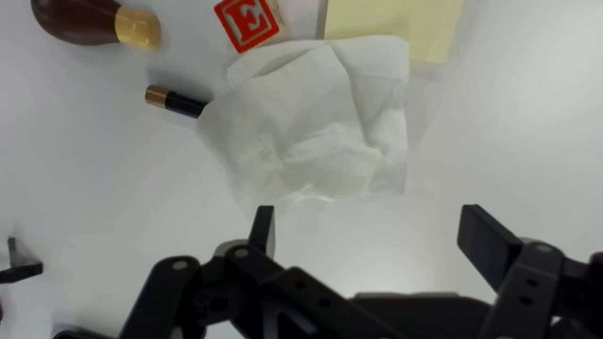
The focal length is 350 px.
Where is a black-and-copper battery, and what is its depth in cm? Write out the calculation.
Location: (175, 101)
Edge pixels: (145, 92), (202, 111)
Span in pixels = sqrt((202 - 145)^2 + (111 - 92)^2) = 60 px
Real span ≈ 4.2 cm
Distance from the camera = focal length * real span / span in pixels = 350 * 4.2 / 60 = 24.5 cm
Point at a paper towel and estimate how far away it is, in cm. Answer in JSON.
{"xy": [321, 122], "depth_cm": 24.2}
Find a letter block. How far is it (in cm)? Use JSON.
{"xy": [248, 21], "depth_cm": 20.1}
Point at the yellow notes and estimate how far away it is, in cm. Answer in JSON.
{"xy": [393, 28], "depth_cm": 21.3}
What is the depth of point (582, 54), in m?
0.209
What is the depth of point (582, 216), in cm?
25.8
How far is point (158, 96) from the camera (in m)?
0.248
